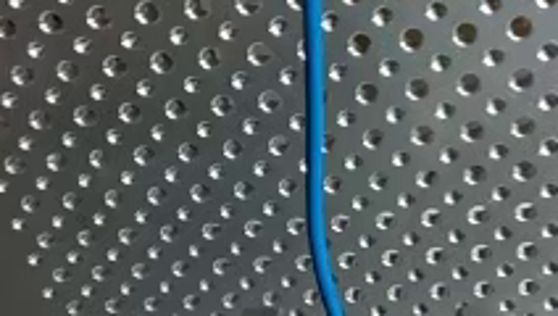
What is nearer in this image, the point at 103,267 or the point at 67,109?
the point at 67,109

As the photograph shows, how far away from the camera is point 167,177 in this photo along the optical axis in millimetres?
354

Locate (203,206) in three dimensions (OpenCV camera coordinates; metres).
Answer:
(-0.033, 0.022, 0.357)

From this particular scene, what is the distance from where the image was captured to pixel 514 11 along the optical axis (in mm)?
291

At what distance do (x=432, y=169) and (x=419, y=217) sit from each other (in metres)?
0.024

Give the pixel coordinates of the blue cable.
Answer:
(311,135)

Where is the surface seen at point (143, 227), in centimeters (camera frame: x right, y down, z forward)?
(-6.2, 3.2, 36.9)

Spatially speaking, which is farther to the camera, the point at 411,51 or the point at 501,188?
the point at 501,188

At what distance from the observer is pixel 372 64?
0.312m

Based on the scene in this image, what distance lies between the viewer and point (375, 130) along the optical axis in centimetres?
32.9

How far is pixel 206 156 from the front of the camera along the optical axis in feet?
1.131

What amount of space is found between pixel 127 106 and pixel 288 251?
0.093 metres

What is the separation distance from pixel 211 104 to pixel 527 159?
13.1 centimetres

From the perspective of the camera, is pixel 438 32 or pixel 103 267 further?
pixel 103 267

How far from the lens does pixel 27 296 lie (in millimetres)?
402

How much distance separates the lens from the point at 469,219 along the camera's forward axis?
33.6 cm

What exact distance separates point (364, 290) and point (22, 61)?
0.576ft

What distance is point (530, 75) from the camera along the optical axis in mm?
304
